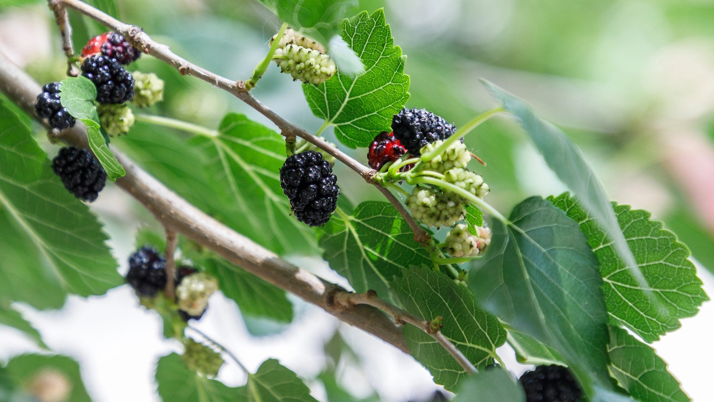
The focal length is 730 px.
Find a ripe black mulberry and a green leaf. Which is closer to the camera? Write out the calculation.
Ripe black mulberry: pixel (310, 187), depth ≈ 21.0 cm
Green leaf: pixel (571, 169), depth ≈ 17.9 cm
Depths: 17.9 < 21.0
Answer: green leaf
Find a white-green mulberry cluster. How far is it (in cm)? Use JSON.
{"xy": [303, 58], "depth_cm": 20.9}
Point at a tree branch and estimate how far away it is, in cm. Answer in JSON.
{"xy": [403, 319], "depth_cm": 22.0}
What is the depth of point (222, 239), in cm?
26.2
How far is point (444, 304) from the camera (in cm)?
22.0
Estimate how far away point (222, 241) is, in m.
0.262
